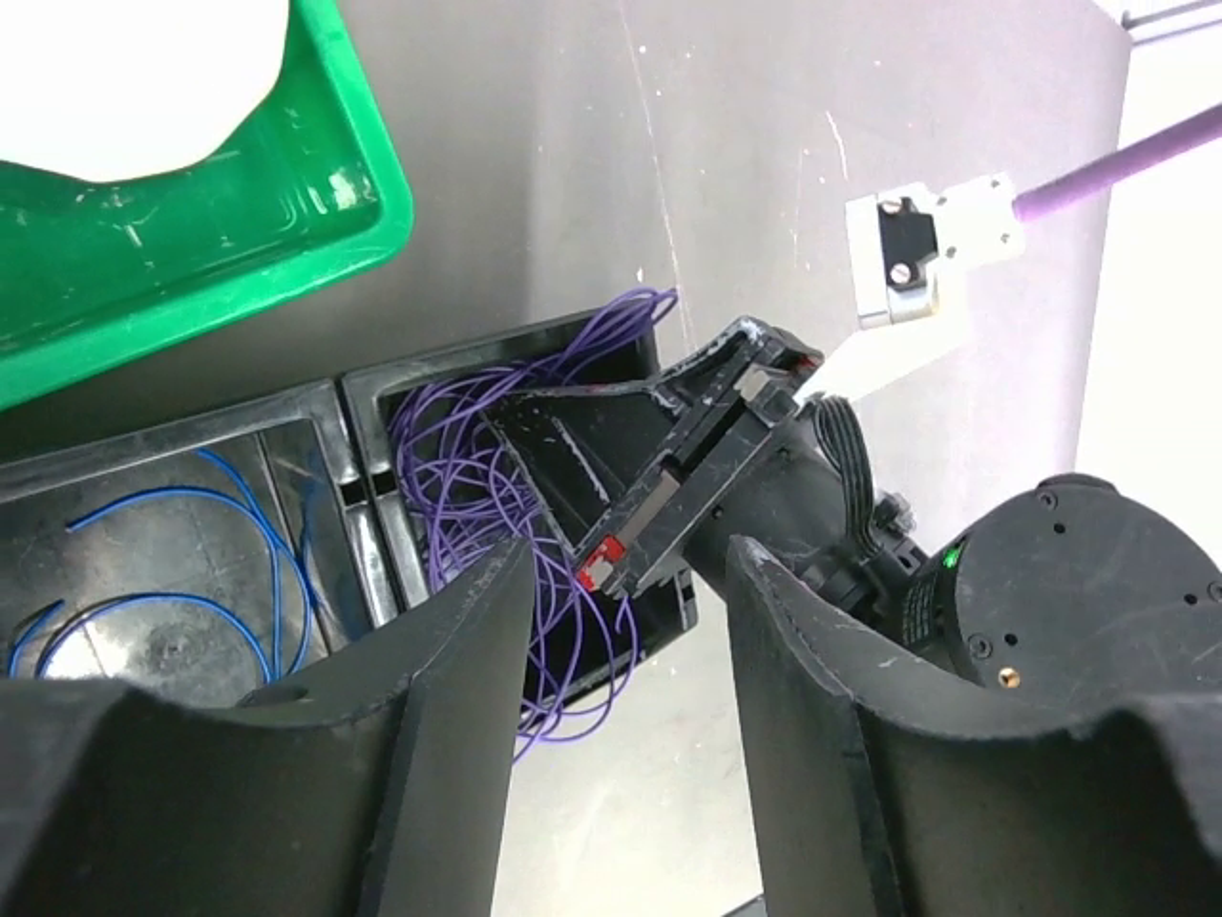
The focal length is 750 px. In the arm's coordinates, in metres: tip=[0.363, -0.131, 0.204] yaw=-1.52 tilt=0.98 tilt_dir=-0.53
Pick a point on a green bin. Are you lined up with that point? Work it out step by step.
Green bin: pixel (117, 272)
Going straight down, the gripper lands at: (408, 493)
Offset right in the image: about -0.067 m
Offset up in the image: about 0.072 m
Image right, in the arm's axes = (cos(yaw), sin(yaw)) = (cos(-1.52), sin(-1.52)) = (0.051, -0.999)
Image up, in the arm's axes = (-sin(yaw), cos(yaw)) = (0.999, 0.051)
Move = offset right * image right + offset up * image up = -0.067 * (0.051, -0.999) + 0.072 * (0.999, 0.051) = (0.069, 0.071) m
Goal = tip + move = (0.363, -0.131) + (0.069, 0.071) = (0.432, -0.060) m
Distance to move = sqrt(0.069^2 + 0.071^2) = 0.099 m
Lined up (within 0.02 m)? 0.099 >= 0.02, so no
